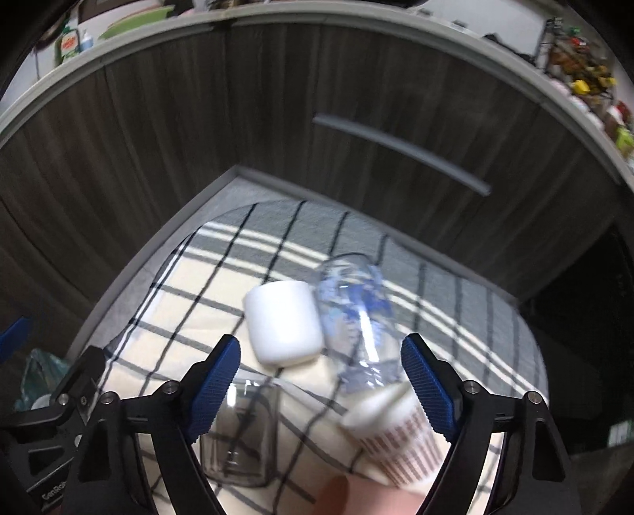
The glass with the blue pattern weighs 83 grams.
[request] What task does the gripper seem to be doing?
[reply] It seems to be picking up or arranging cups and glasses on a cloth.
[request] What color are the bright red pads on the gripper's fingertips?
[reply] They are blue, not red.
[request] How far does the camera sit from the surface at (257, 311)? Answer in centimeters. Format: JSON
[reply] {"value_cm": 20.0}
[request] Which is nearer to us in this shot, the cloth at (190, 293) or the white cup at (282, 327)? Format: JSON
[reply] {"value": "white cup"}
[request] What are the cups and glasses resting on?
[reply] A checked cloth
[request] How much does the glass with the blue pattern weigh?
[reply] The glass with the blue pattern weighs 83 grams.
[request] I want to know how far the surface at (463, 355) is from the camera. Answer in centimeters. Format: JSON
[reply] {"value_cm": 24.8}
